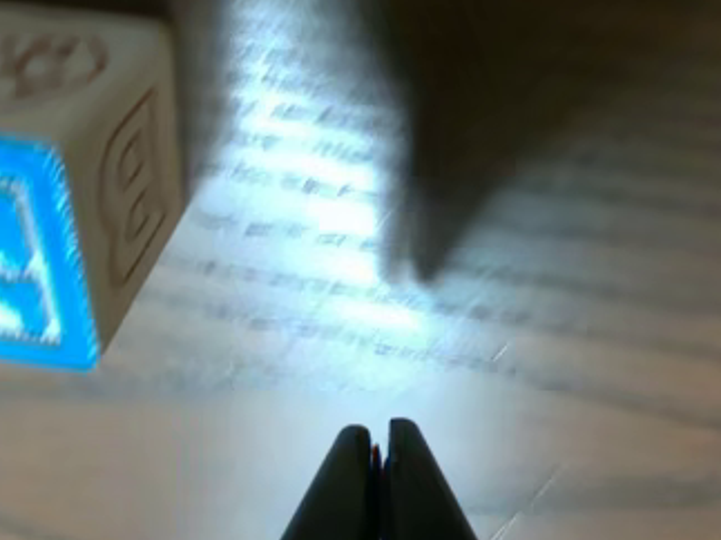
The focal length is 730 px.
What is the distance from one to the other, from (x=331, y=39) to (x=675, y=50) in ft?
0.130

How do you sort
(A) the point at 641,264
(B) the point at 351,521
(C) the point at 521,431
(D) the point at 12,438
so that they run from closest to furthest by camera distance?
(B) the point at 351,521, (A) the point at 641,264, (C) the point at 521,431, (D) the point at 12,438

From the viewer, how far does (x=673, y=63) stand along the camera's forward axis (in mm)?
81

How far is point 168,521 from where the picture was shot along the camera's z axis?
5.97 inches

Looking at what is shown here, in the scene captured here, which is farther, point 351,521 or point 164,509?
point 164,509

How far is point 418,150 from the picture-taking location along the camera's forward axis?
0.093 meters

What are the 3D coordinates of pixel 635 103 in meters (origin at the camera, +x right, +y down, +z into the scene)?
(0.033, -0.020, 0.085)

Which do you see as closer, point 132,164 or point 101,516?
point 132,164

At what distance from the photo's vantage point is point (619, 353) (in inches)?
4.30

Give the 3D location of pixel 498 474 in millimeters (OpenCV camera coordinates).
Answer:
(24, 36, 129)

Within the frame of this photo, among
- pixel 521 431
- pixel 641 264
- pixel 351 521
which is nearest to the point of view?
pixel 351 521

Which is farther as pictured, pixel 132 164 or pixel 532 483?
pixel 532 483

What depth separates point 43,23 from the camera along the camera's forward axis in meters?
0.083

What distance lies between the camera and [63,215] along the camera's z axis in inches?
2.66

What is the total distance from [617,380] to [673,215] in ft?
0.100

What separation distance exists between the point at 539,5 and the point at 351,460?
0.055 metres

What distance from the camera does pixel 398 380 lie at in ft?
0.391

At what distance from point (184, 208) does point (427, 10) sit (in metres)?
0.044

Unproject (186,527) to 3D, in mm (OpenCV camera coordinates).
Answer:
(-36, 53, 152)

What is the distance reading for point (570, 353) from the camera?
110 mm

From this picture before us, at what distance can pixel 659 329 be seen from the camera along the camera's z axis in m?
0.105
